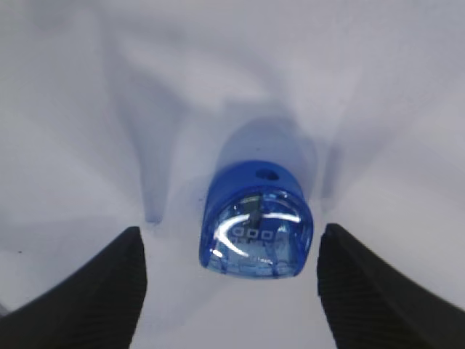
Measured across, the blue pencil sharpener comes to 36 mm.
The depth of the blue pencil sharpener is 114 mm.
